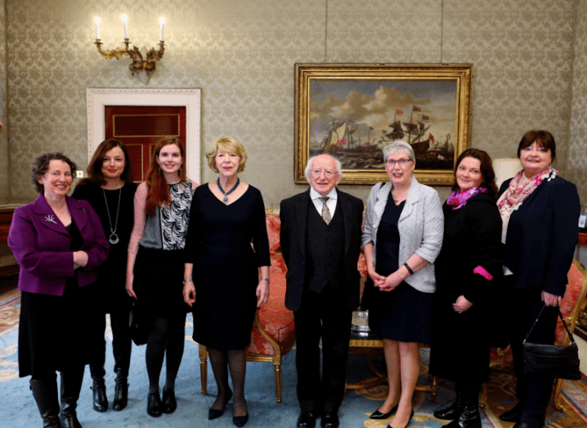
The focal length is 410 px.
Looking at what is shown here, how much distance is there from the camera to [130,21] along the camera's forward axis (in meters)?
5.35

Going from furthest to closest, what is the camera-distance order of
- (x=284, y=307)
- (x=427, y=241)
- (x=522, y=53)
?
(x=522, y=53) → (x=284, y=307) → (x=427, y=241)

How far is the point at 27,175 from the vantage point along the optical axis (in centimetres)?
564

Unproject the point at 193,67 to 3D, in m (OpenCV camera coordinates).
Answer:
(-1.32, -1.93, 5.40)

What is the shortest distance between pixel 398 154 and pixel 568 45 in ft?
14.9

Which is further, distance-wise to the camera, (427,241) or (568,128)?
(568,128)

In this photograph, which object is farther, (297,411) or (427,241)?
(297,411)

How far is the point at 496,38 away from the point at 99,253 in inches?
209

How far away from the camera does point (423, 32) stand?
5.25 metres

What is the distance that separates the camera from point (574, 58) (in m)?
5.15

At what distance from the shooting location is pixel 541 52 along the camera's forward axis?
5.20 m

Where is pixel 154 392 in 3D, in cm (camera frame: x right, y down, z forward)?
(-85, 109, 252)

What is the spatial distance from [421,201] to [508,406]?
1.53 m

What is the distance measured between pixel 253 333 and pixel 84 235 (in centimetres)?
119

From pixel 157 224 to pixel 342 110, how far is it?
359 cm

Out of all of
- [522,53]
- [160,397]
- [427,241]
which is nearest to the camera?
[427,241]

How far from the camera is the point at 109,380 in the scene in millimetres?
2967

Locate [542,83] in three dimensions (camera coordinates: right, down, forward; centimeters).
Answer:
(317, -167, 523)

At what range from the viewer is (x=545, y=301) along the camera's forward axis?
2.15m

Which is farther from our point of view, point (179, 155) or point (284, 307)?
point (284, 307)

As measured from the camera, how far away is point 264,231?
2387 mm

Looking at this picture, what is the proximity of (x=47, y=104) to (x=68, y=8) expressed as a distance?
1283mm

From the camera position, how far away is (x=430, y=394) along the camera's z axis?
2785 mm
